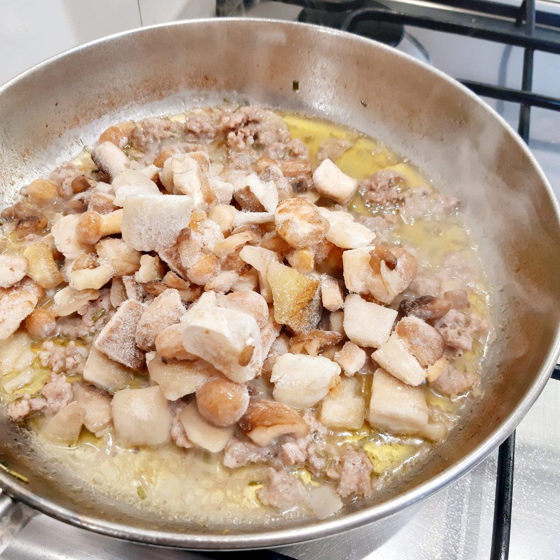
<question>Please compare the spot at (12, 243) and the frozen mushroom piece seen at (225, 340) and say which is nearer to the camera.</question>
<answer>the frozen mushroom piece seen at (225, 340)</answer>
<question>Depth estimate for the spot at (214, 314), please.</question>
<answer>around 12.5 inches</answer>
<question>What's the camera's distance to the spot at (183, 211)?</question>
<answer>around 14.2 inches</answer>
